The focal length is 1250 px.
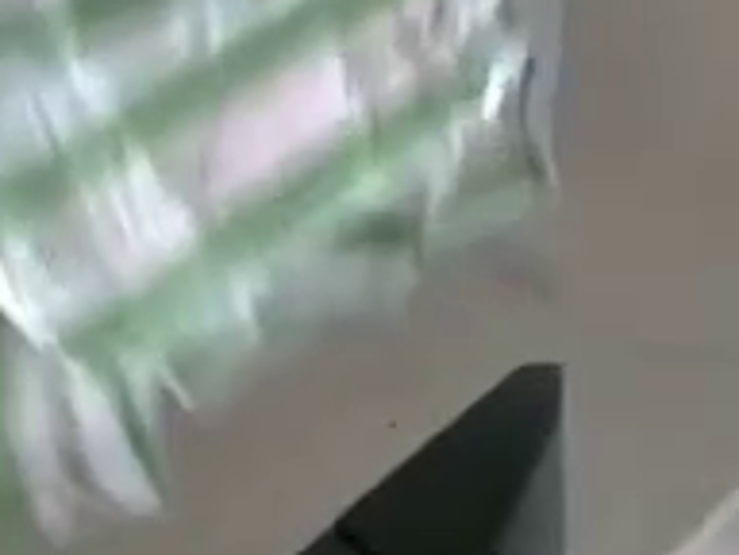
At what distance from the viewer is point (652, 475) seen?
195 mm

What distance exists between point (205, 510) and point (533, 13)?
0.109 m

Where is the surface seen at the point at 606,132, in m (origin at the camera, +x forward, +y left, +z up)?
(0.250, -0.049, 0.029)

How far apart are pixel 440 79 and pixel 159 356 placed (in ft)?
0.199

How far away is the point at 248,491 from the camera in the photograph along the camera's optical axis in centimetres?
21.4

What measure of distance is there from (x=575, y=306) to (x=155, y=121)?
0.111 m

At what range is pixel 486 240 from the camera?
0.797ft

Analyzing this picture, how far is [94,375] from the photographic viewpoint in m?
0.165

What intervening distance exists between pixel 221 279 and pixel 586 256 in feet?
0.320

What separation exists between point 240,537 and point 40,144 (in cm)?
8.6

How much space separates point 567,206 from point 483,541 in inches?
7.44

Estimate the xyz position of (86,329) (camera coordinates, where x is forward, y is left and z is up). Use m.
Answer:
(0.163, 0.034, -0.006)

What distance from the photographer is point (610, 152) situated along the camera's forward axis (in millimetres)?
251

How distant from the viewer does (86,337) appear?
0.163 metres

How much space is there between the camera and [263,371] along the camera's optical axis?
0.211m

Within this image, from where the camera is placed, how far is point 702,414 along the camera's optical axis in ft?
0.685

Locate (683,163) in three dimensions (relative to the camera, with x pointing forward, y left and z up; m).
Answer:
(0.242, -0.063, 0.023)

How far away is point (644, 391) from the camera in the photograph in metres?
0.217
